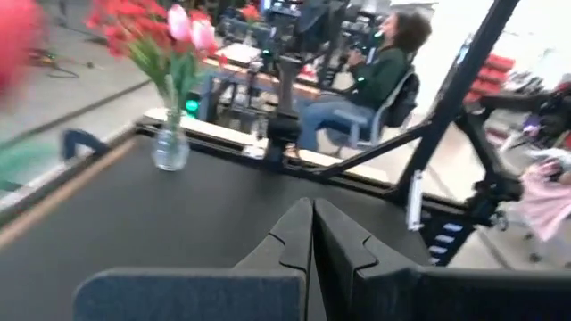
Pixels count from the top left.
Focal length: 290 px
(1) Which one is more in the foreground, the seated person at (379, 76) or the surface at (219, 246)?
[a] the seated person at (379, 76)
[b] the surface at (219, 246)
Solution: b
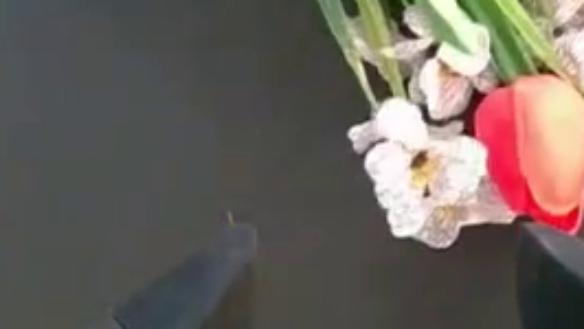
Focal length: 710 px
(2) Which one is more in the foreground, the surface at (132, 84) or the surface at (466, 235)?
[a] the surface at (466, 235)
[b] the surface at (132, 84)
Solution: a
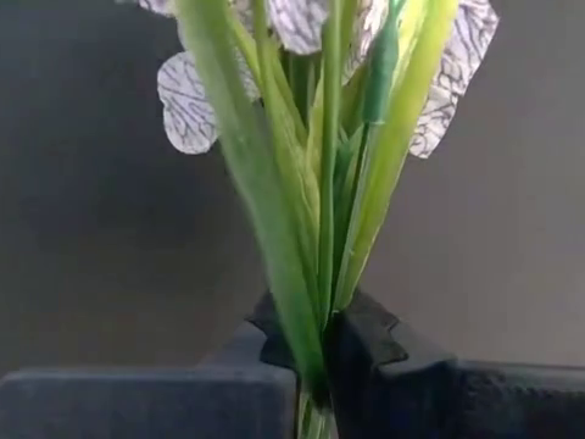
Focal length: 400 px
(3) Which one is more in the foreground, the surface at (395, 356) or the surface at (189, 272)?
[a] the surface at (395, 356)
[b] the surface at (189, 272)
Solution: a
